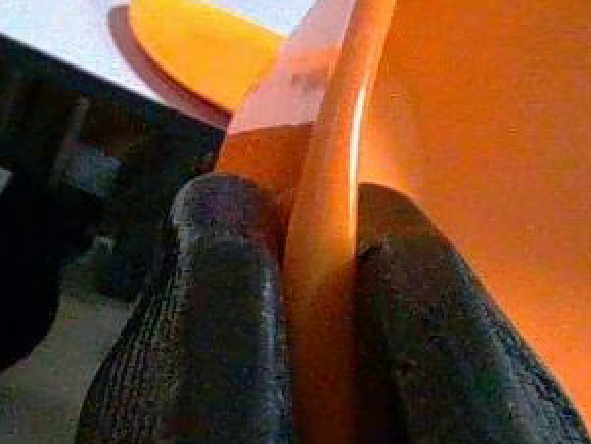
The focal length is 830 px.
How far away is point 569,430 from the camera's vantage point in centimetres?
6.5

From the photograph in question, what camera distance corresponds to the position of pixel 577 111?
19.9 cm

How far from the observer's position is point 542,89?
19.6 centimetres

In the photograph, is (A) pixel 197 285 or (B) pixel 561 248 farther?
(B) pixel 561 248

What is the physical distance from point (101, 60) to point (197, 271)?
17.50 inches

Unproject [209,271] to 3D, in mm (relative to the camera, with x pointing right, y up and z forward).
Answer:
(-7, -4, 70)

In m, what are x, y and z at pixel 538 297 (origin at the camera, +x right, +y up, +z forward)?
(0.059, -0.018, 0.210)

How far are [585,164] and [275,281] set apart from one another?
0.152 meters

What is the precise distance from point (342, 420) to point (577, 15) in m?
0.141

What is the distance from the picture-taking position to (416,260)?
75 mm

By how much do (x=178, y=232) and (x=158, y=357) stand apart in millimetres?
16

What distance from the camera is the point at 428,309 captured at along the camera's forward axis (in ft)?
0.228

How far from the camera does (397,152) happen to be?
18.8 cm

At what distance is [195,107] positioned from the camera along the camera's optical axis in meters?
0.480

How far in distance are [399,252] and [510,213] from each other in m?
0.138

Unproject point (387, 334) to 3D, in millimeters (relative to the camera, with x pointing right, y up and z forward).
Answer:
(7, -9, 68)

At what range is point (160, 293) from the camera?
7.0 cm

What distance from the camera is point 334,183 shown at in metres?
0.077

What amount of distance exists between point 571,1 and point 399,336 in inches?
5.47
